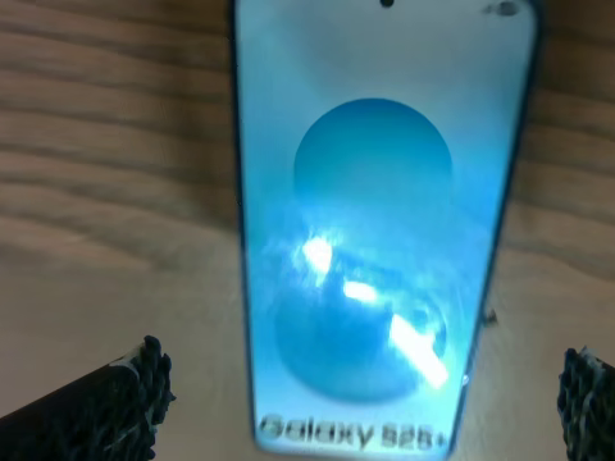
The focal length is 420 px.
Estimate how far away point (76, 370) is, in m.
0.151
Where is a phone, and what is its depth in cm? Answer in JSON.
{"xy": [382, 82], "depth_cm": 10.3}
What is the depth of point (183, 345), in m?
0.146
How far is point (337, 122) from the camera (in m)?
0.107
